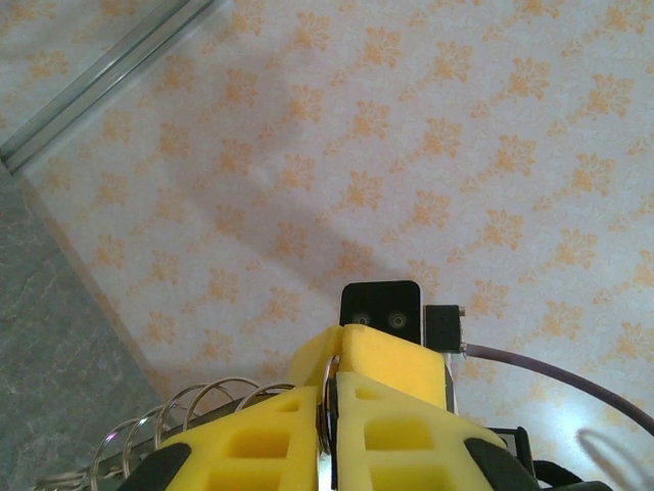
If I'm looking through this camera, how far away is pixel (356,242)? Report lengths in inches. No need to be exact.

It's roughly 22 inches from the lens.

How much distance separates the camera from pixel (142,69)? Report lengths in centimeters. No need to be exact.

57 centimeters, roughly.

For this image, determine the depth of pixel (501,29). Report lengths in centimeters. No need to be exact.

I'd say 50 centimeters.

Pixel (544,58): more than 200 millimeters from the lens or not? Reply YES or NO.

YES

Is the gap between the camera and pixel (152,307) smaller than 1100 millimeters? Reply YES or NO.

YES

